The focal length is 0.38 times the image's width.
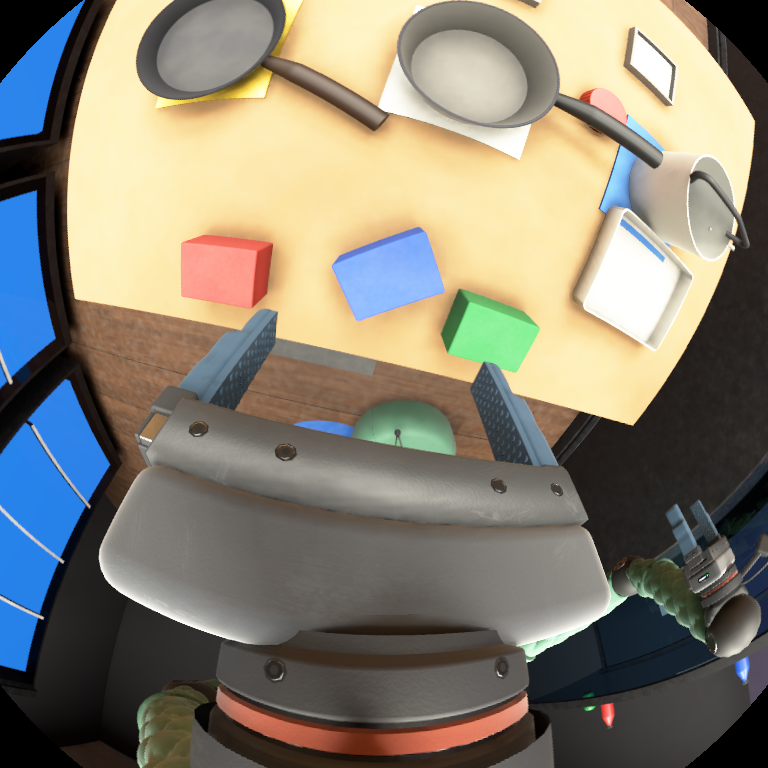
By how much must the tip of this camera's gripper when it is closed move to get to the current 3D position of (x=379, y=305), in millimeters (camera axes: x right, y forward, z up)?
(-2, 103, 53)

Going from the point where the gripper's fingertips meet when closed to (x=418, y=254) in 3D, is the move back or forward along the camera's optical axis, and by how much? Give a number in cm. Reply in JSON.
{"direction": "forward", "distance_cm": 7.6}

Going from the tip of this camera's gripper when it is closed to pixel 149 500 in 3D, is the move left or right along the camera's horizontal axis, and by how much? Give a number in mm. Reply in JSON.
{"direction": "left", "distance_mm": 40}

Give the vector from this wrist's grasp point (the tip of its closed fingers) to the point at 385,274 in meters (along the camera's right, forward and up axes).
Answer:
(0.003, 0.087, 0.076)

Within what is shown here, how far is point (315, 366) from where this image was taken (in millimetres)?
1293

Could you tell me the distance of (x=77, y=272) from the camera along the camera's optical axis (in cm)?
24.2

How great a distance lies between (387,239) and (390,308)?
6.4 cm

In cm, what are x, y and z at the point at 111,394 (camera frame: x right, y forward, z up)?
(-187.4, 140.6, -7.2)

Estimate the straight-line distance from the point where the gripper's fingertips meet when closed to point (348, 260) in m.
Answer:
0.121

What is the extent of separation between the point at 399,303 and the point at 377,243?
0.193 ft

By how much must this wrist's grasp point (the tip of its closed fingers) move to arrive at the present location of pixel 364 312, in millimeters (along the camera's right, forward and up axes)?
(-16, 107, 47)

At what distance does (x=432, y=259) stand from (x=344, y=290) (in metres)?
0.080

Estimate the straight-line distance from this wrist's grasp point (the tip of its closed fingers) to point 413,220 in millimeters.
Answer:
171

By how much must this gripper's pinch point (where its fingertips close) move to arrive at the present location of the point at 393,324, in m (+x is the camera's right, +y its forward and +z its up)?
(0.012, 0.163, 0.047)

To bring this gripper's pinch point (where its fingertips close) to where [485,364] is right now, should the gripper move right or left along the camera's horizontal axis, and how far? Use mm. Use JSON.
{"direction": "right", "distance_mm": 56}

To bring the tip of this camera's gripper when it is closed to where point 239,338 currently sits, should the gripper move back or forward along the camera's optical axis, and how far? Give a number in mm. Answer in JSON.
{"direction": "back", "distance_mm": 44}

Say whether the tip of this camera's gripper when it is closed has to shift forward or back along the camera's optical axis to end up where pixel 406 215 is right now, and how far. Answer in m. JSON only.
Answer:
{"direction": "forward", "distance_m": 0.094}

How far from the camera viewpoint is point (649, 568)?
14.43 inches

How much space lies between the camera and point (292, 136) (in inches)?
7.69

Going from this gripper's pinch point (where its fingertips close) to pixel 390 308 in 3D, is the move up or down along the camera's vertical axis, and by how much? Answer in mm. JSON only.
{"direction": "up", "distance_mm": 50}
